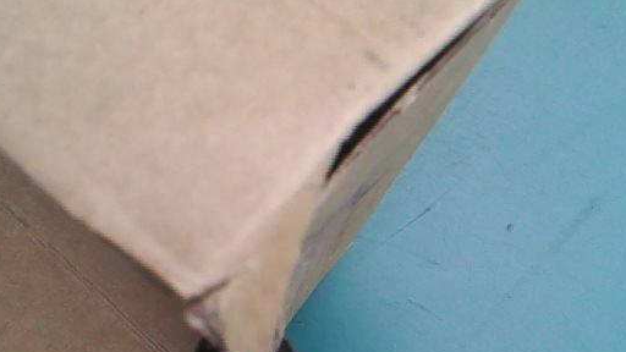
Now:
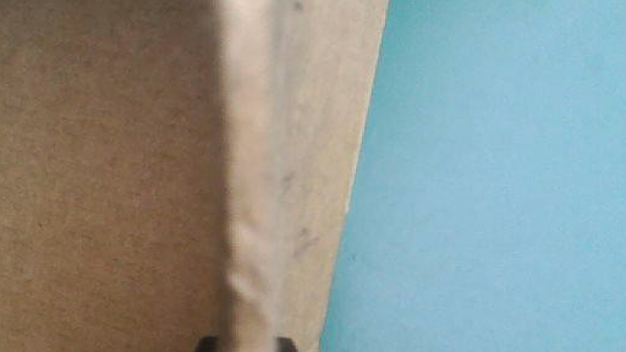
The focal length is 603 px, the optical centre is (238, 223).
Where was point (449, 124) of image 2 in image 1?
out of view
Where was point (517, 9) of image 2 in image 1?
out of view
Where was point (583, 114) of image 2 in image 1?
out of view
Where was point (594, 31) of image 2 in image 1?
out of view
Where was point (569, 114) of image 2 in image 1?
out of view
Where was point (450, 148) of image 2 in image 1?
out of view
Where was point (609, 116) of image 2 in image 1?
out of view
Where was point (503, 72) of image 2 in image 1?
out of view
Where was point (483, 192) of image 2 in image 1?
out of view
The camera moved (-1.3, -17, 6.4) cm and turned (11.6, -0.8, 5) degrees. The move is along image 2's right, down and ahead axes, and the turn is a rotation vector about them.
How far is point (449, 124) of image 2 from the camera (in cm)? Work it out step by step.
Same point in image 1: out of view, so can't triangulate
Estimated depth ≈ 30.9 cm
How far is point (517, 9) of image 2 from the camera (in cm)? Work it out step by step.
Same point in image 1: out of view, so can't triangulate
Estimated depth ≈ 32.6 cm
